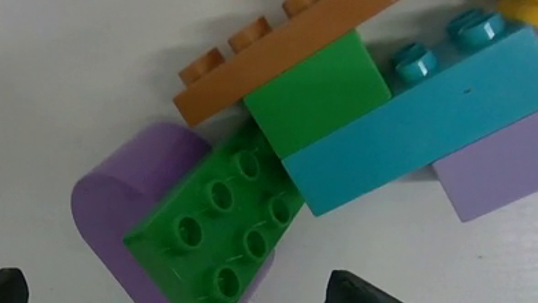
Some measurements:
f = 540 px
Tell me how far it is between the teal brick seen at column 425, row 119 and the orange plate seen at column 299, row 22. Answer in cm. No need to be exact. ~4 cm
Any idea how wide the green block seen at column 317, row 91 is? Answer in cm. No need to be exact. ~2 cm
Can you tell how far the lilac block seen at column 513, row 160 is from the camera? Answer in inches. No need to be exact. ~5 in
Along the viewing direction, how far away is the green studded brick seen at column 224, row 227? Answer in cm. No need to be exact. ~14 cm
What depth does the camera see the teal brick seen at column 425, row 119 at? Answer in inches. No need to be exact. ~5 in
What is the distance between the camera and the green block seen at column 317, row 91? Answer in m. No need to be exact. ~0.13 m
